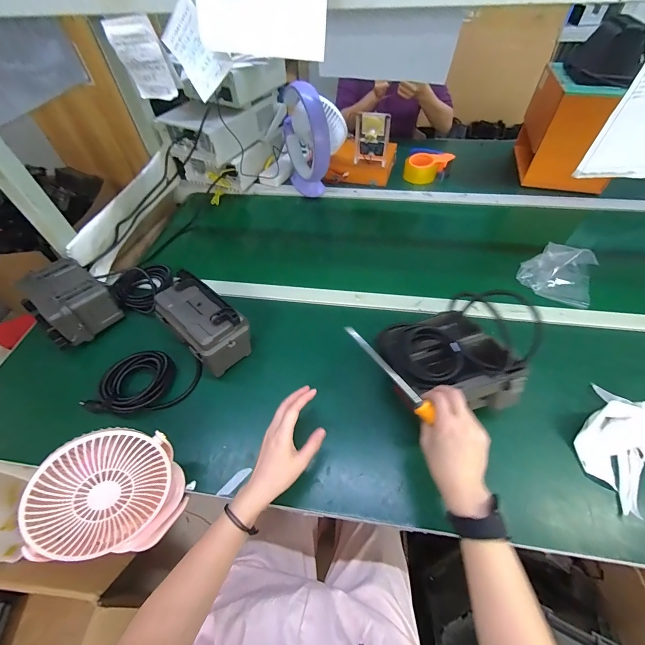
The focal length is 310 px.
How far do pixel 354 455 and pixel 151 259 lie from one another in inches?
27.67

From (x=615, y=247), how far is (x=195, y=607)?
1922 millimetres

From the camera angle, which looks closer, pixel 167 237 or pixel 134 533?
pixel 134 533

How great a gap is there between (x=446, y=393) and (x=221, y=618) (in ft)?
1.560

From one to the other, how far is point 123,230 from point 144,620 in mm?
796

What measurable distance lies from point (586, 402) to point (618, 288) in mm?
1254

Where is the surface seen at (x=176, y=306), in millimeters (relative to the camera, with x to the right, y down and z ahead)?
(-262, -29, 557)

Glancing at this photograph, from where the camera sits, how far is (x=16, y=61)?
61.6 cm

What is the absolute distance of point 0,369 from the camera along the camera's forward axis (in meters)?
0.626

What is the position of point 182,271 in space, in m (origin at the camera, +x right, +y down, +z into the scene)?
(-0.261, -0.094, 0.581)

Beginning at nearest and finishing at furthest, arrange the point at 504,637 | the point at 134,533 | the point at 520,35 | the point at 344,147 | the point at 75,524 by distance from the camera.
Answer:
the point at 504,637, the point at 75,524, the point at 134,533, the point at 344,147, the point at 520,35

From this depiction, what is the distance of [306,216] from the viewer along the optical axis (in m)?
1.058

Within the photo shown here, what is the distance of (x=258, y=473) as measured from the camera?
0.420 meters

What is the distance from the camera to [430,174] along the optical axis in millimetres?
979

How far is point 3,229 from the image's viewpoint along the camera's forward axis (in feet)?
4.338

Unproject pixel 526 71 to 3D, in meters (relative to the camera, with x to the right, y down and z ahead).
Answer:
(0.970, -1.194, 1.481)

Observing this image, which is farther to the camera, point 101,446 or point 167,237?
point 167,237

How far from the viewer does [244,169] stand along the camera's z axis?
0.934m

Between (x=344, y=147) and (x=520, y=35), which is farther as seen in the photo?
(x=520, y=35)

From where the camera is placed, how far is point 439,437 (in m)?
0.399

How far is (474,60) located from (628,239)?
1.116 m

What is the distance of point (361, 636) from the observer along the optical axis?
0.474 m

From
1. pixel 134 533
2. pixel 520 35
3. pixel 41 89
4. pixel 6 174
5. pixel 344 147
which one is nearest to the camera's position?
pixel 134 533
